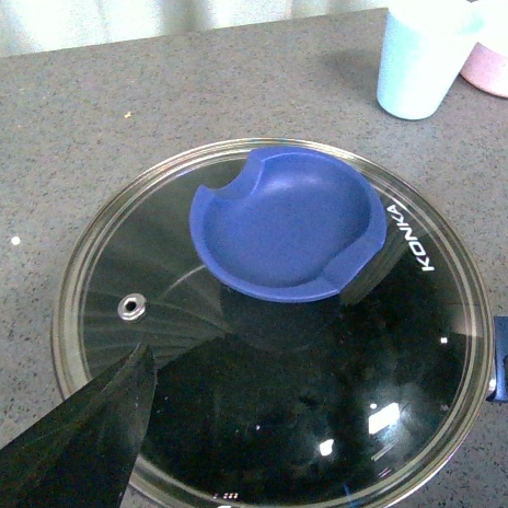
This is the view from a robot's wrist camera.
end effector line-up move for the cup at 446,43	Right by 0.109 meters, up by 0.054 meters
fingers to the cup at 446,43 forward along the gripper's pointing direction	0.281 meters
